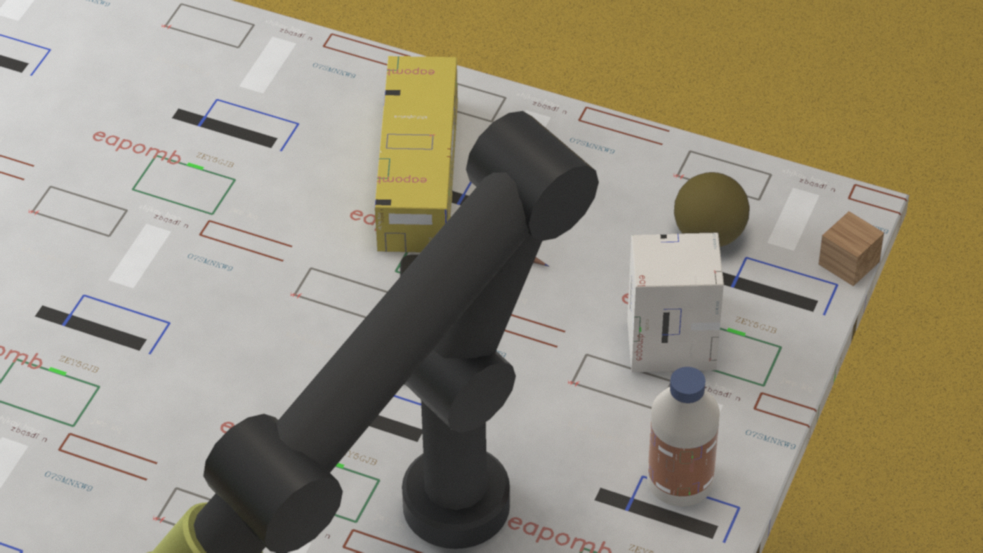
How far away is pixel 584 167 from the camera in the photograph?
6.938 ft

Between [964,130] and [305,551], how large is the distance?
66.03 inches

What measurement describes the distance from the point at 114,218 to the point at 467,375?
1.859 ft

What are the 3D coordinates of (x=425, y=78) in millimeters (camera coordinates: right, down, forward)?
(-65, -196, 2656)

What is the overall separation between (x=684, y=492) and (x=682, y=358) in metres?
0.154

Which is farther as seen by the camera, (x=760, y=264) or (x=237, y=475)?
(x=760, y=264)

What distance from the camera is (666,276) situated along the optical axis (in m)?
2.407

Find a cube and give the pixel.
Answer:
(851, 248)

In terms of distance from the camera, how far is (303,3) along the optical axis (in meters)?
3.934

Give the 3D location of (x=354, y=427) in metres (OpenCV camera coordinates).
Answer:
(-0.103, 0.114, 2.035)

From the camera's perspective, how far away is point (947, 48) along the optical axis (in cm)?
386.2

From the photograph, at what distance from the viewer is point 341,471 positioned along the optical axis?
7.934 feet

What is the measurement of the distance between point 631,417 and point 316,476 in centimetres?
53.1

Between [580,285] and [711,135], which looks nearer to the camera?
[580,285]

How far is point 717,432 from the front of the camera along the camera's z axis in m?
2.345

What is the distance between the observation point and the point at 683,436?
2.315 metres

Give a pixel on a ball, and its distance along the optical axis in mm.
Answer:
(712, 207), 2539 mm

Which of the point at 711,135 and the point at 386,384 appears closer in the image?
the point at 386,384

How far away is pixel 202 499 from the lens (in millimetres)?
2399
